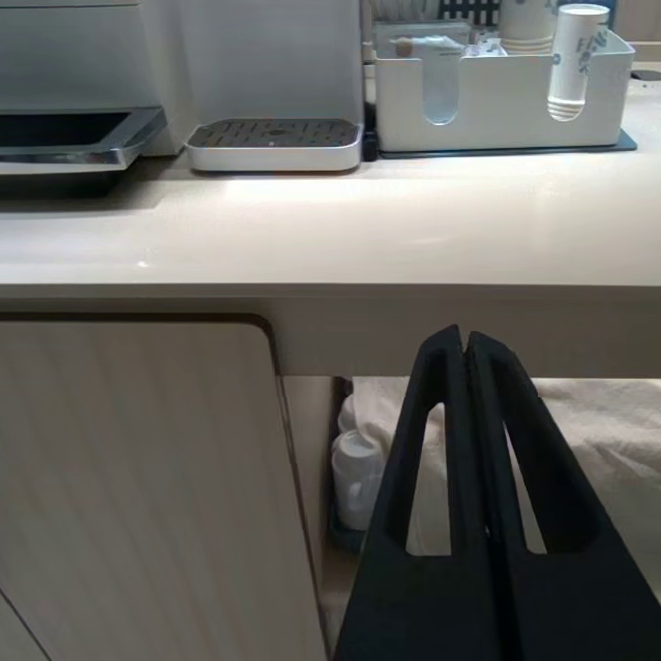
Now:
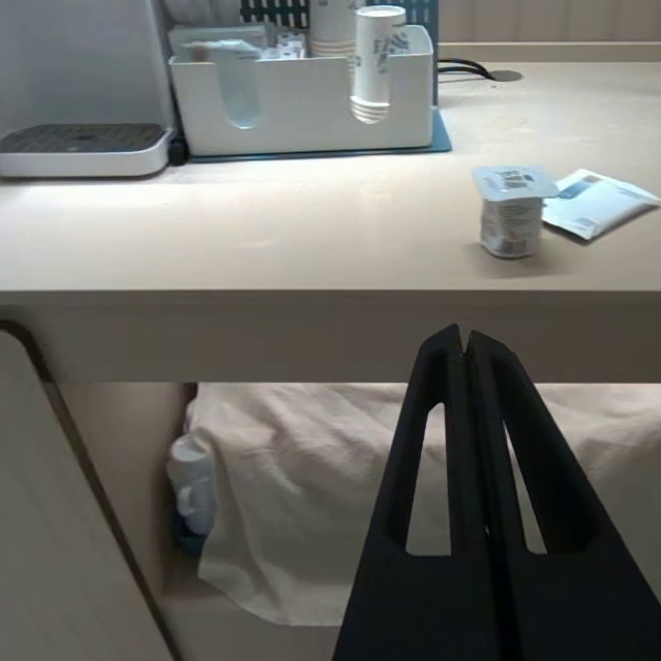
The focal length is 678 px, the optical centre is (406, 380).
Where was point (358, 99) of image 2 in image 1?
[553, 97]
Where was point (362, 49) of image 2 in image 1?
[563, 47]
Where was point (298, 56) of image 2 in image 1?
[500, 53]
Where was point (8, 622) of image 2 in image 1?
[170, 616]
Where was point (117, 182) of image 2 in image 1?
[315, 177]
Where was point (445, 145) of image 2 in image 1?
[630, 143]
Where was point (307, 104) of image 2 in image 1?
[505, 102]
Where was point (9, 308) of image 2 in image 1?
[255, 301]
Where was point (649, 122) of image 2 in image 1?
out of view
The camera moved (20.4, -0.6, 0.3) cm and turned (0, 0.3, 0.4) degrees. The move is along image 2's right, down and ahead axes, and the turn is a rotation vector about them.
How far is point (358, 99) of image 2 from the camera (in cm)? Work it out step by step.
Same point in image 1: (553, 97)
Lens distortion: small
Corrected for the turn = (553, 97) rotated by (0, -0.3, -0.4) degrees = (547, 96)
Shift in x = 547 - 358 = 189 px
Pixels from centre = 547 - 406 = 141 px
Depth = (focal length * move right - pixels from centre * move ahead) / shift = (678 * 20.4 - 141 * 0.3) / 189 = (13831.2 - 42.3) / 189 = 13788.9 / 189 = 73.0 cm
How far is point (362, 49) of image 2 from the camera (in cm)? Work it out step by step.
Same point in image 1: (563, 47)
Lens distortion: small
Corrected for the turn = (563, 47) rotated by (0, -0.3, -0.4) degrees = (557, 46)
Shift in x = 557 - 362 = 195 px
Pixels from centre = 557 - 406 = 151 px
Depth = (focal length * move right - pixels from centre * move ahead) / shift = (678 * 20.4 - 151 * 0.3) / 195 = (13831.2 - 45.3) / 195 = 13785.9 / 195 = 70.7 cm
